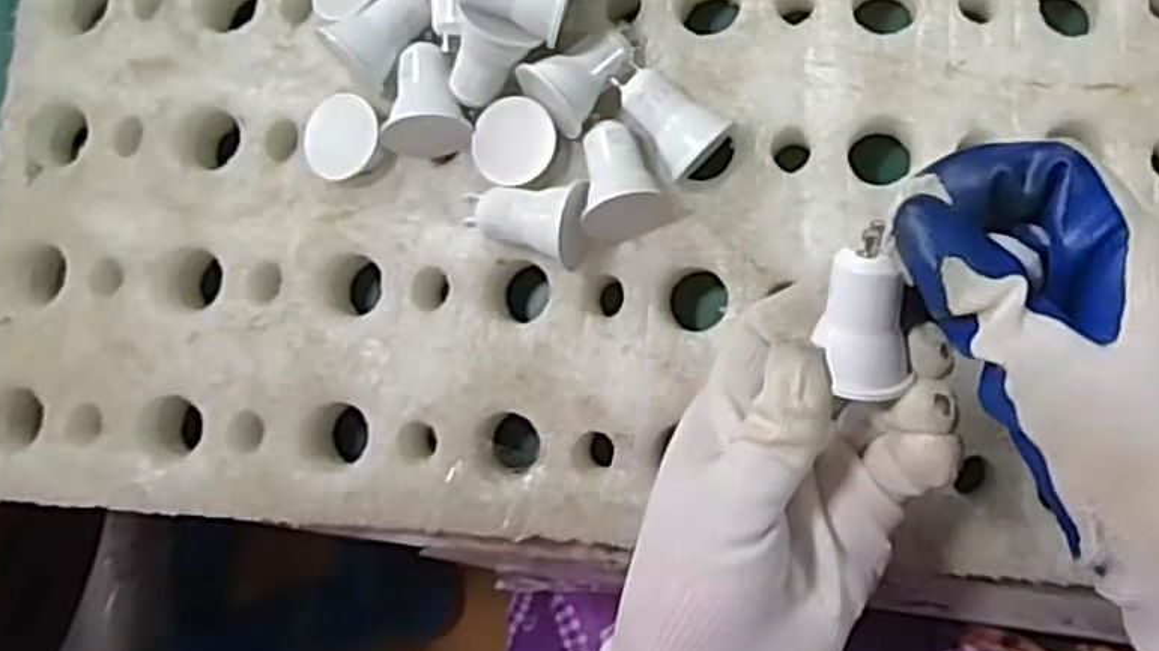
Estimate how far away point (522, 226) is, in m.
0.351
